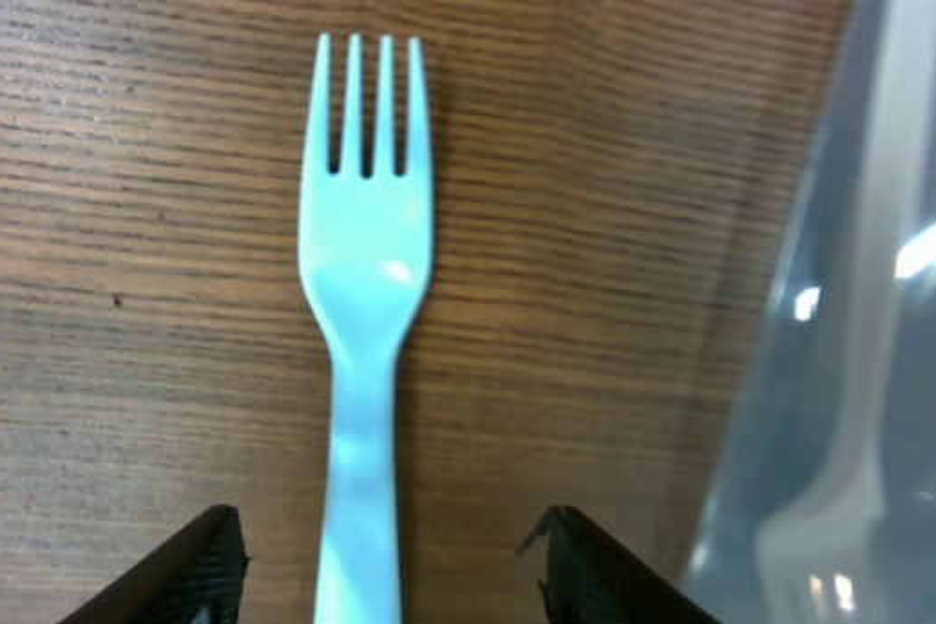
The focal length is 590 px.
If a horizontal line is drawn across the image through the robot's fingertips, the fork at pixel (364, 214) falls above it.
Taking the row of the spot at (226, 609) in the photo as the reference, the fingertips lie above it.
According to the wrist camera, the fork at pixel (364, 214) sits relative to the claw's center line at 0.04 metres up.
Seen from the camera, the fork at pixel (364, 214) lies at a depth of 0.11 metres.
